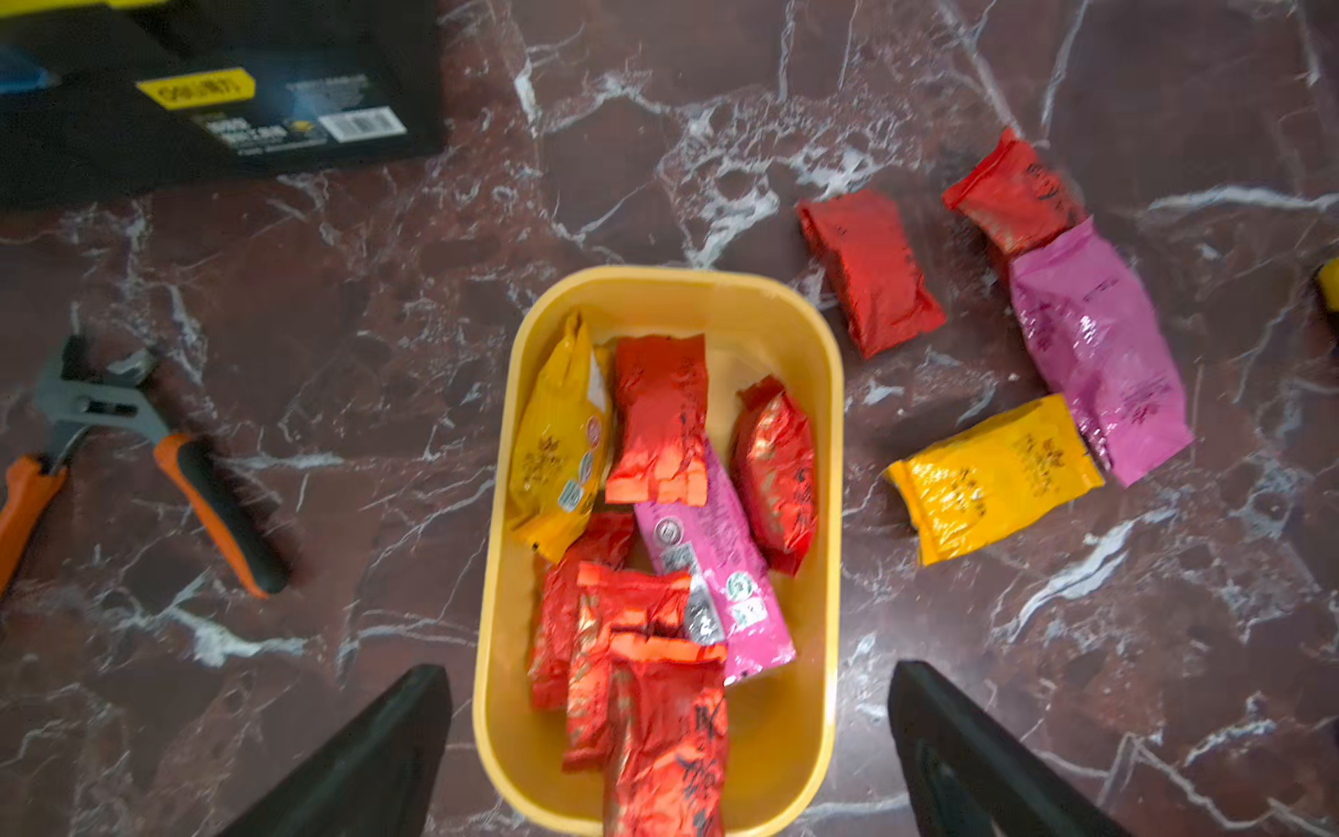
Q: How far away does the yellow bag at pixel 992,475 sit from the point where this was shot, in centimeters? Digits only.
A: 25.4
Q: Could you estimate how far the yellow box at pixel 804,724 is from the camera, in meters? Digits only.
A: 0.227
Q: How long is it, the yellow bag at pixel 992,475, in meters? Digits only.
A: 0.109
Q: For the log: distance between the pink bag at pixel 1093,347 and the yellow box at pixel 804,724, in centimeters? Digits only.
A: 24.7
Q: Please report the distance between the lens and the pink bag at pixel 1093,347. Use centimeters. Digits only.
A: 26.1
